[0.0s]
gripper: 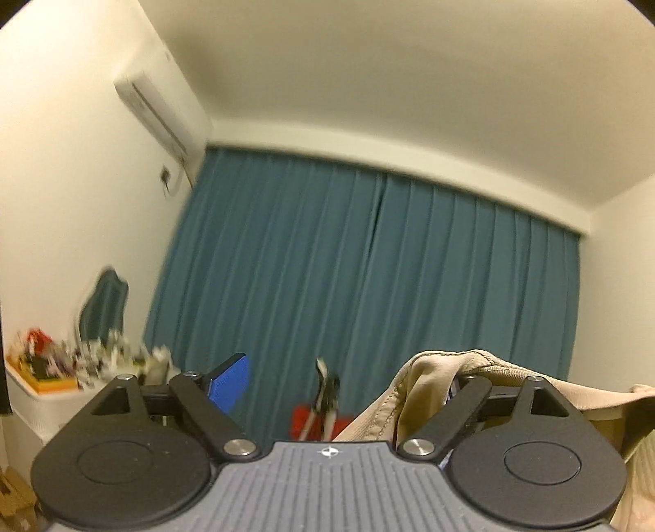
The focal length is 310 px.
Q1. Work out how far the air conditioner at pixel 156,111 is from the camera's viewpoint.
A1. 4.7 ft

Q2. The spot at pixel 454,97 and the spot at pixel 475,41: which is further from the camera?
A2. the spot at pixel 454,97

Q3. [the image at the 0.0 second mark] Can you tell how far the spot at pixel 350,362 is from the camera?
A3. 5.9 ft

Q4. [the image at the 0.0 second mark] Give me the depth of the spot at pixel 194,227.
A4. 6.9 ft

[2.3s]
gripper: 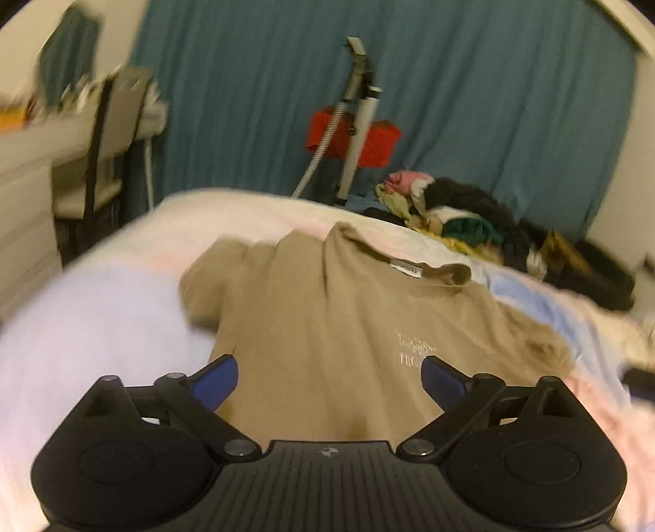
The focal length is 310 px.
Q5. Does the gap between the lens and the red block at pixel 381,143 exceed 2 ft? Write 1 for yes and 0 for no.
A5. 1

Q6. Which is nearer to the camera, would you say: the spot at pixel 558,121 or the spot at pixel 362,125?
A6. the spot at pixel 362,125

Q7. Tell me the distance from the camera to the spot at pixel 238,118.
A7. 4.4 ft

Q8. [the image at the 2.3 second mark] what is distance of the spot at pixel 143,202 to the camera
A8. 4.8 ft

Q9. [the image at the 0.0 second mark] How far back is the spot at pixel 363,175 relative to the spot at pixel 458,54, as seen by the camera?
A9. 3.0 ft

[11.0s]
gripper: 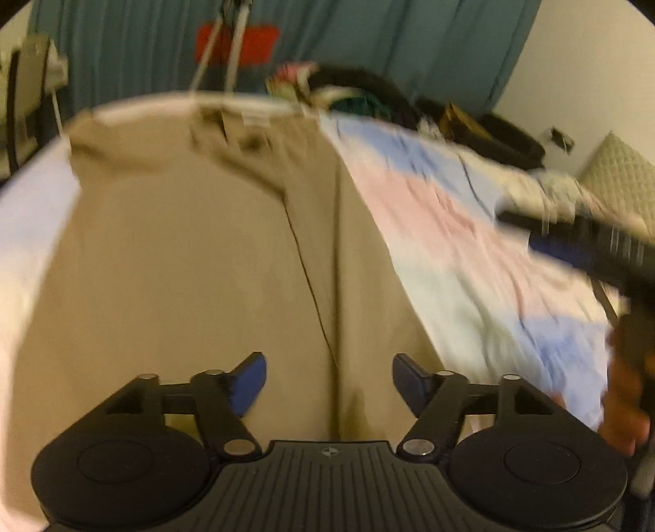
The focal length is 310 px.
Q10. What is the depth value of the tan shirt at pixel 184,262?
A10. 0.8 ft

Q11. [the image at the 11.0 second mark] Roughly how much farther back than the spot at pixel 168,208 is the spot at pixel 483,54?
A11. 3.5 ft

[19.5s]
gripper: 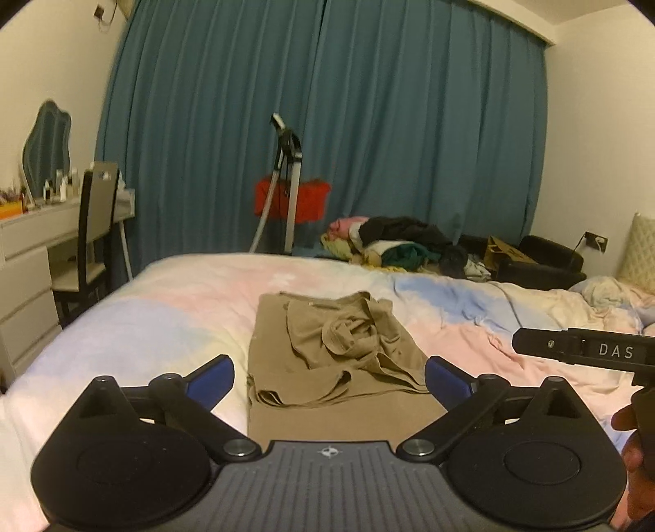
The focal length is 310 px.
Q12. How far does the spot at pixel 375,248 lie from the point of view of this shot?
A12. 4.7 ft

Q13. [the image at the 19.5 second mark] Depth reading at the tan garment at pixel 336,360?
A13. 1.3 ft

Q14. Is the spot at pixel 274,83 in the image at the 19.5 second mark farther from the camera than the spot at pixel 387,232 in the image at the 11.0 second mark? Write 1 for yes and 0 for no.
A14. 1

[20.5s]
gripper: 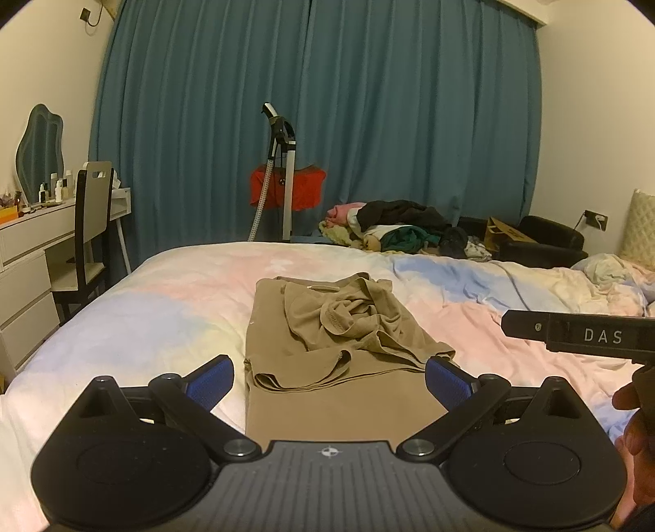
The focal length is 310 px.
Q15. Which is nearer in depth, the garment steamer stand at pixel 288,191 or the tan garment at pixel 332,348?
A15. the tan garment

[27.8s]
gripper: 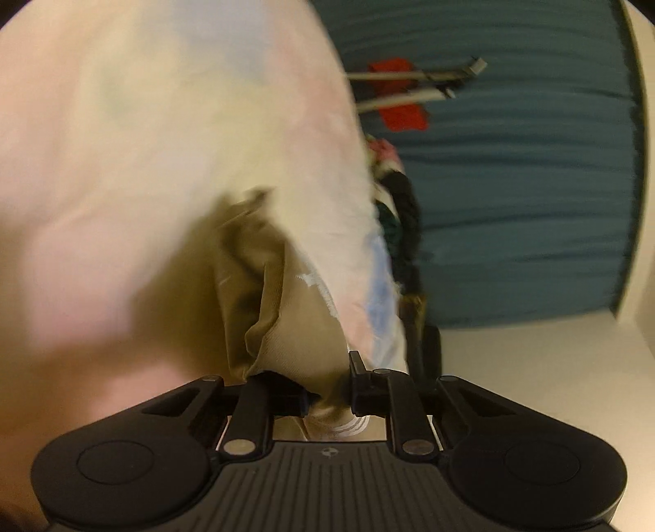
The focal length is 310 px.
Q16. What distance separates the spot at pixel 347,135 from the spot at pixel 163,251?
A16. 1.6 ft

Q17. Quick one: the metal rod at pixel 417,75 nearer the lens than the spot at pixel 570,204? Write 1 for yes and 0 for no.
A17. 1

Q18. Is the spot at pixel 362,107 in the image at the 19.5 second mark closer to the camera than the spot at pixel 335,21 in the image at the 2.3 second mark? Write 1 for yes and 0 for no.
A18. 0

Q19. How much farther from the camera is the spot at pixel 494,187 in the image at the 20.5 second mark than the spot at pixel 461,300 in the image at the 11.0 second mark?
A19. 4.7 ft

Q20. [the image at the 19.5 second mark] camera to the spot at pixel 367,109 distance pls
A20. 5.1 ft

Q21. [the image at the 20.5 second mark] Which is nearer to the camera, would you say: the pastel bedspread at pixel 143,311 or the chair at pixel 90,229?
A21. the pastel bedspread

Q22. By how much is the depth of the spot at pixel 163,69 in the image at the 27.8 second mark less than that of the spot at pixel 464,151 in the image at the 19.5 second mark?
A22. 4.9 ft

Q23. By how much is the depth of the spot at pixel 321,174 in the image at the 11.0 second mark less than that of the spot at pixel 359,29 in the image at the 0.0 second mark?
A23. 2.4 ft

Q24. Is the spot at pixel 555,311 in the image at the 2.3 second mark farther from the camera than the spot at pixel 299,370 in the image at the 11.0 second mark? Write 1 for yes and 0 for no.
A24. 1

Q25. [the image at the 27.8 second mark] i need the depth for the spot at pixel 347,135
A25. 1.8 ft

